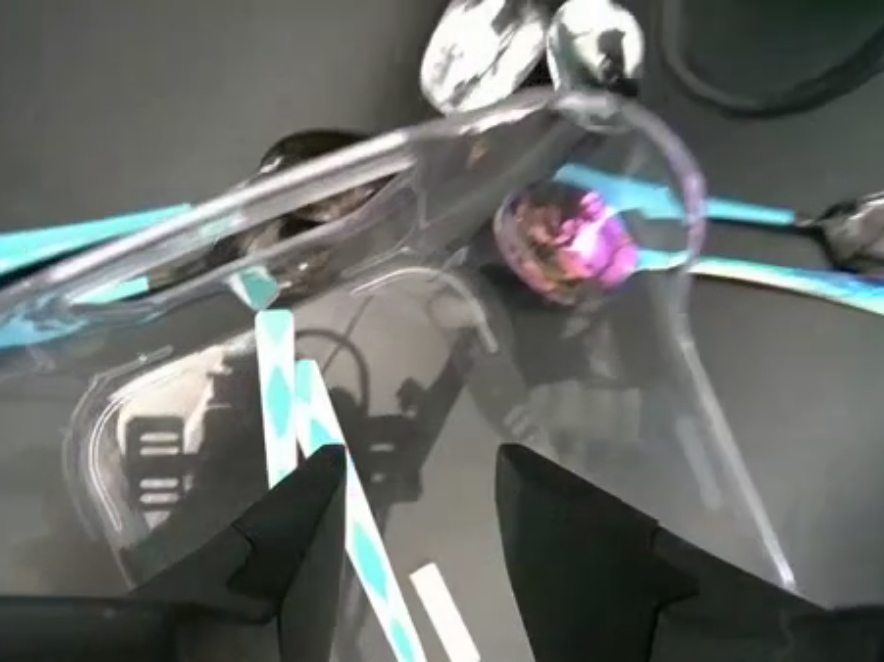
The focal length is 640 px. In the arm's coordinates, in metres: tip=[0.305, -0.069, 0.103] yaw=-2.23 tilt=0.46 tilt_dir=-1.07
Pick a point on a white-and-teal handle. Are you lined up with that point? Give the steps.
White-and-teal handle: at (306, 420)
Going straight down, the gripper lands at: (330, 437)
Error right in the image ≈ -0.008 m
Error up in the image ≈ 0.006 m
Image right, in the arm's axes = (cos(yaw), sin(yaw)) = (cos(-2.23), sin(-2.23)) = (-0.612, -0.790)
Image up, in the arm's axes = (-sin(yaw), cos(yaw)) = (0.790, -0.612)
Move = error right × image right + error up × image up = -0.008 × (-0.612, -0.790) + 0.006 × (0.790, -0.612) = (0.010, 0.003) m
Target = tip + move = (0.305, -0.069) + (0.010, 0.003) = (0.315, -0.066) m
Distance to move = √(0.010² + 0.003²) = 0.010 m
Lined up (within 0.02 m)? 0.010 < 0.02, so yes
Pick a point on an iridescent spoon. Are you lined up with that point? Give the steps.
Iridescent spoon: at (561, 234)
Going straight down, the gripper lands at: (330, 437)
Error right in the image ≈ 0.076 m
Error up in the image ≈ 0.067 m
Image right, in the arm's axes = (cos(yaw), sin(yaw)) = (cos(-2.23), sin(-2.23)) = (-0.612, -0.790)
Image up, in the arm's axes = (-sin(yaw), cos(yaw)) = (0.790, -0.612)
Move = error right × image right + error up × image up = 0.076 × (-0.612, -0.790) + 0.067 × (0.790, -0.612) = (0.006, -0.101) m
Target = tip + move = (0.305, -0.069) + (0.006, -0.101) = (0.311, -0.170) m
Distance to move = √(0.006² + (-0.101)²) = 0.101 m
Lined up (within 0.02 m)? 0.101 ≥ 0.02, so no
